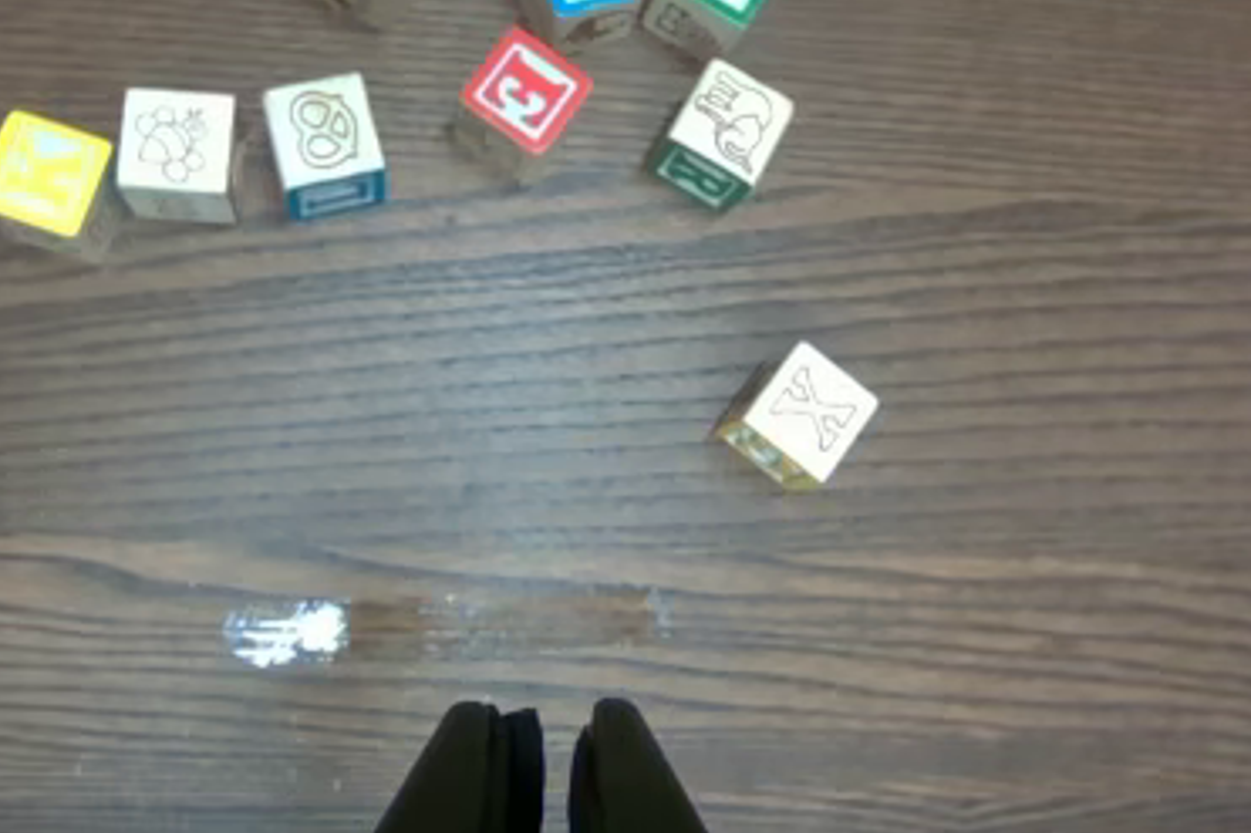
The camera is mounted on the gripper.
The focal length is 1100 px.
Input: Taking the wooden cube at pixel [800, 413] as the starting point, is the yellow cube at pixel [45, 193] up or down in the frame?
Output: up
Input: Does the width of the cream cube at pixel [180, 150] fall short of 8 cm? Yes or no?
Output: yes
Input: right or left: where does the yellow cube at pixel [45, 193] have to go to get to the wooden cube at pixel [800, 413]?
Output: right
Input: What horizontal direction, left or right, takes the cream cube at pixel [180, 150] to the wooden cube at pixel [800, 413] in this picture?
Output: right
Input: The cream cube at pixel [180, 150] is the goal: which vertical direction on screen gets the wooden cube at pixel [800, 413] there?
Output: up
